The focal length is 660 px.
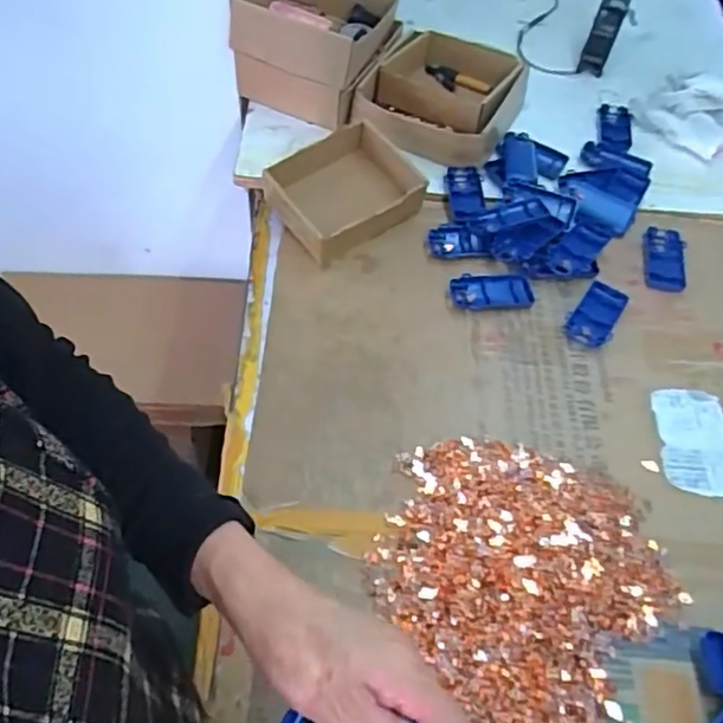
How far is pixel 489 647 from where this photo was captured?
0.56 meters

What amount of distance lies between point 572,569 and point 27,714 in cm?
47.2

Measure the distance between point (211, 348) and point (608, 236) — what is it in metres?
0.71

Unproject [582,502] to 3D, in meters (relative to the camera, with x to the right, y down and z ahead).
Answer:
(0.205, 0.130, 0.640)

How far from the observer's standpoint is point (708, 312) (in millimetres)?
784

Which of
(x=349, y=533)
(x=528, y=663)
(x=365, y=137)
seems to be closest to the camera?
(x=528, y=663)

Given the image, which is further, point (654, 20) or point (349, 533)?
point (654, 20)

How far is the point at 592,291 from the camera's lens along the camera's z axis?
78.6 cm

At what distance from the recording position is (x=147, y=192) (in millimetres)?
1090

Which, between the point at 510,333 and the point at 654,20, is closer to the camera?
the point at 510,333

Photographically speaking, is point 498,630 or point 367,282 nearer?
point 498,630

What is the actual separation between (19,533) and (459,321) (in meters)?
0.58

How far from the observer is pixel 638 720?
1.807 ft

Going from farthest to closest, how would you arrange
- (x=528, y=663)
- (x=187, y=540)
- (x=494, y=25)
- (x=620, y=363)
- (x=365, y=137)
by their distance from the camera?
(x=494, y=25)
(x=365, y=137)
(x=620, y=363)
(x=528, y=663)
(x=187, y=540)

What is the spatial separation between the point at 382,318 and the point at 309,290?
3.69 inches

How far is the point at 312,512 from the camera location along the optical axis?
621 millimetres

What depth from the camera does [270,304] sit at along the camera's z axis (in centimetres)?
76.3

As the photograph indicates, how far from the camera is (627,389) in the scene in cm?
72.6

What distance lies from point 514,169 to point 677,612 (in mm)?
549

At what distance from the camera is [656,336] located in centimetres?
76.5

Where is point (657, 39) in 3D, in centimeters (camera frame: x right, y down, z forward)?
(51.3, -56.1, 114.4)

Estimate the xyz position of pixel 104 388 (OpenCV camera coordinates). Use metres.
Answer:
(-0.158, 0.016, 0.402)

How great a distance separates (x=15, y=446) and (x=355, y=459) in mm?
433
